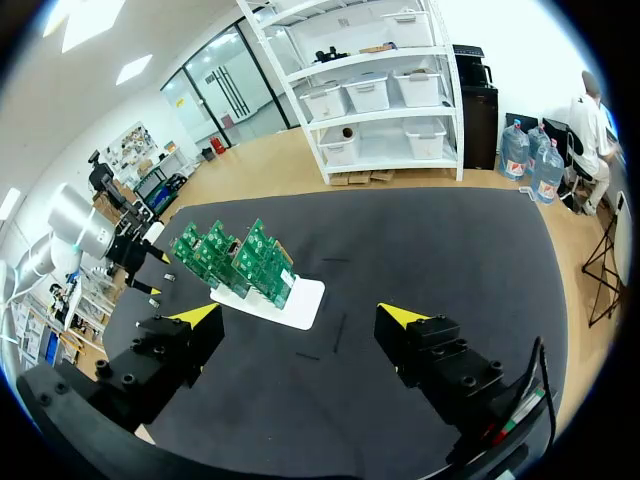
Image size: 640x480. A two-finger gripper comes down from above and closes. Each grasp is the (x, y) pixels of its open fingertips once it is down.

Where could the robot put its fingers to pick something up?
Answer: [[233, 277], [279, 231]]

